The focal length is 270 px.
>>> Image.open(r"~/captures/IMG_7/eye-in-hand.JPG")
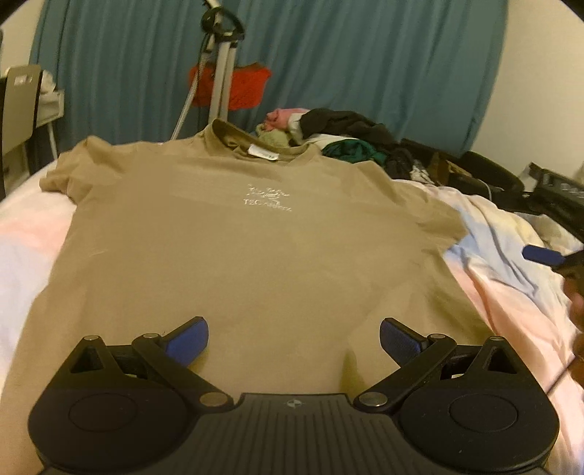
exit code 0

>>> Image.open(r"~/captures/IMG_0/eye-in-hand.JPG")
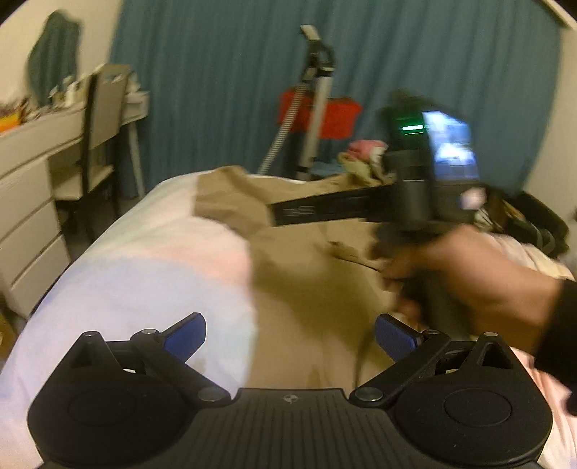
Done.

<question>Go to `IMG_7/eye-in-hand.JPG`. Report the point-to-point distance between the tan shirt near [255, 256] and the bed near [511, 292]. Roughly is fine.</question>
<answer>0.4 m</answer>
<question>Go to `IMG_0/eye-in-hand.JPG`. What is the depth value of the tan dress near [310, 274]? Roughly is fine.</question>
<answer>0.4 m</answer>
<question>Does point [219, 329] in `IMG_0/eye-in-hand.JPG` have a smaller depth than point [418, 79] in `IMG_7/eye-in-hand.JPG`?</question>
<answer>Yes</answer>
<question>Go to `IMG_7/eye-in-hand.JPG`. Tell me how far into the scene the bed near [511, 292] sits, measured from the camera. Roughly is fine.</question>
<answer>0.3 m</answer>
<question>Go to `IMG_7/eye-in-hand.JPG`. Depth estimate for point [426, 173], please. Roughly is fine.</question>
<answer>1.3 m</answer>
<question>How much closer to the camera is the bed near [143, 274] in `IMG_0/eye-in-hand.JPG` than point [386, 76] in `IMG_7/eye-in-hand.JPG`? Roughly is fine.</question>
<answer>1.0 m</answer>
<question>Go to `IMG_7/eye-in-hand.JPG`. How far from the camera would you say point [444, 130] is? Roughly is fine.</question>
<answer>1.5 m</answer>
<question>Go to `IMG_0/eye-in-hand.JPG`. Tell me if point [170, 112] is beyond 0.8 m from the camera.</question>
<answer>Yes</answer>
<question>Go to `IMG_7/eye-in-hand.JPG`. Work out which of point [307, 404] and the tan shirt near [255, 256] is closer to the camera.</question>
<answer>Point [307, 404]</answer>
